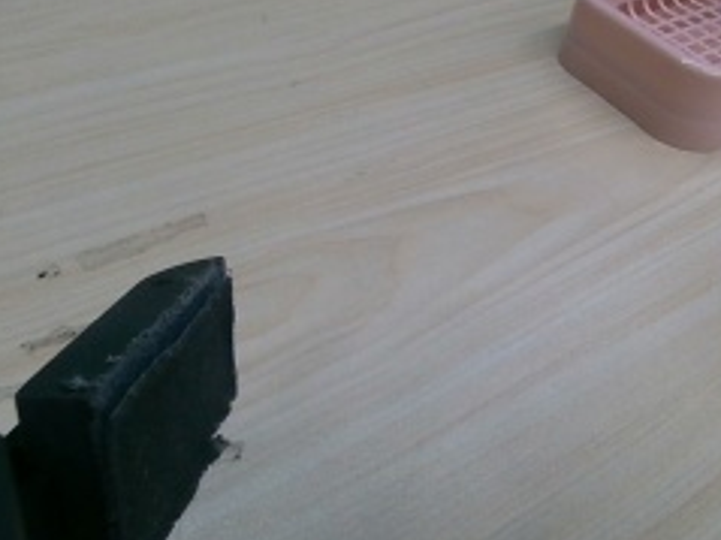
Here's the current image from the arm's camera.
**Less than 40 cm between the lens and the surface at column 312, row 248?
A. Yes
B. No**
A

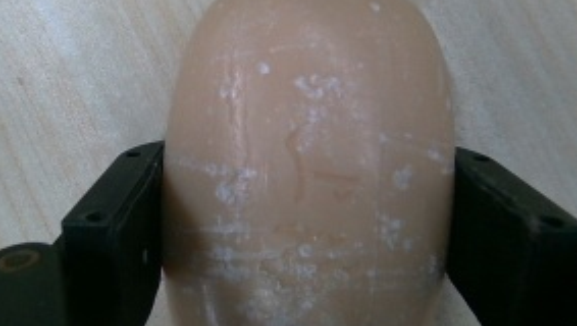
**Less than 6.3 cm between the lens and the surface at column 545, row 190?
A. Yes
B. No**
B

